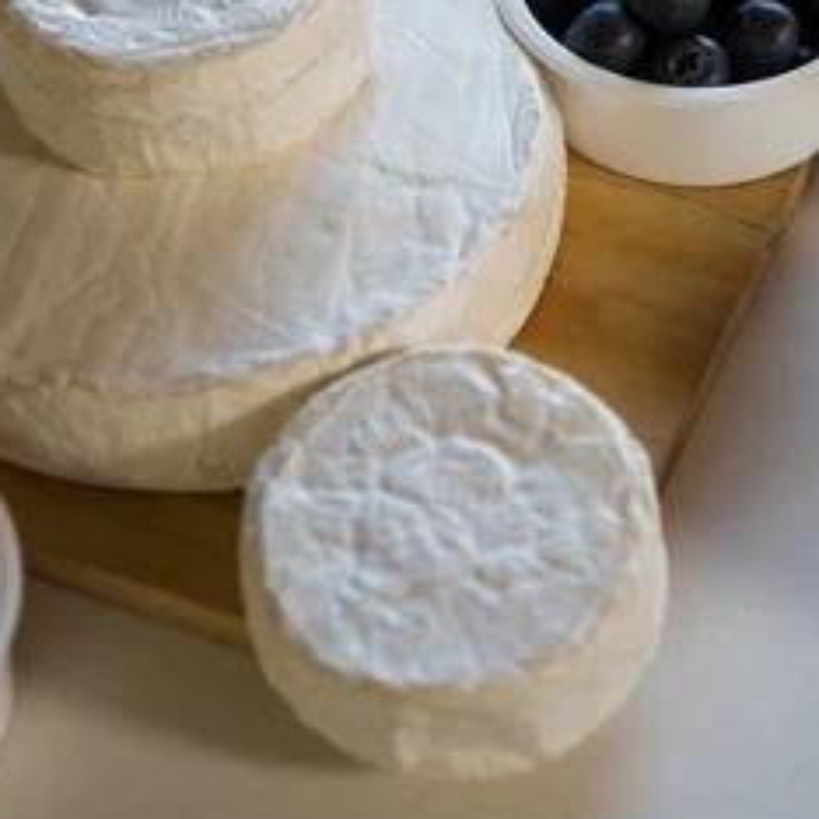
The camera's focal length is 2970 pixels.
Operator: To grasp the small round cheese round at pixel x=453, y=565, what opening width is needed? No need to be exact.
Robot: Roughly 0.08 m
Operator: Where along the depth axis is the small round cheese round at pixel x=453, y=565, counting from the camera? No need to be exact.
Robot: Roughly 0.59 m
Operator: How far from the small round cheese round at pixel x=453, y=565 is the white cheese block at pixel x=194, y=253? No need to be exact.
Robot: Roughly 0.10 m
